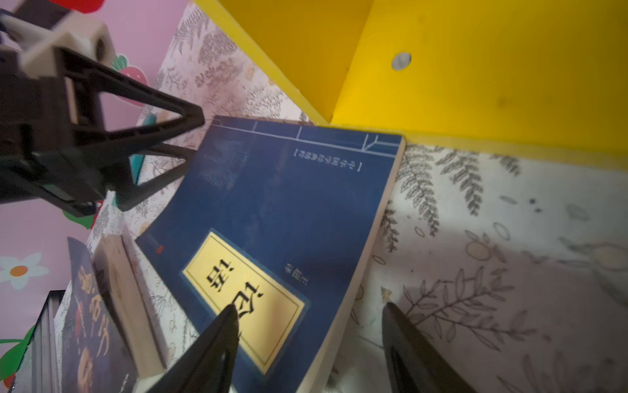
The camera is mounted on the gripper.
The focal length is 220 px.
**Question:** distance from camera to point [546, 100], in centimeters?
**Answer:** around 8 centimeters

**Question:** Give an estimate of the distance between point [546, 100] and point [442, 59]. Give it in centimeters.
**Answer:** around 4 centimeters

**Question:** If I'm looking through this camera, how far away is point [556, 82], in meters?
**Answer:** around 0.08 meters

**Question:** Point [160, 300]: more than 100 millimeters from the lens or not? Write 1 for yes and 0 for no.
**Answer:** 1

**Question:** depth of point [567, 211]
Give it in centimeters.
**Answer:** around 8 centimeters

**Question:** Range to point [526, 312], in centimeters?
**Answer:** around 8 centimeters

